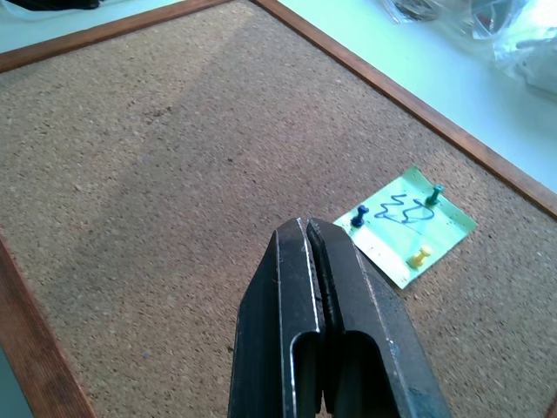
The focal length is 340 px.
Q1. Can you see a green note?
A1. yes

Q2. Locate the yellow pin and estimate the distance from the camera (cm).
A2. <419, 256>, 19.4cm

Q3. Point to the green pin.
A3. <434, 192>

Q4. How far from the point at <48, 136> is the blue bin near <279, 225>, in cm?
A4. no blue bin in this image

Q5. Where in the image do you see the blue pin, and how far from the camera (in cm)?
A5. <359, 217>, 20.0cm

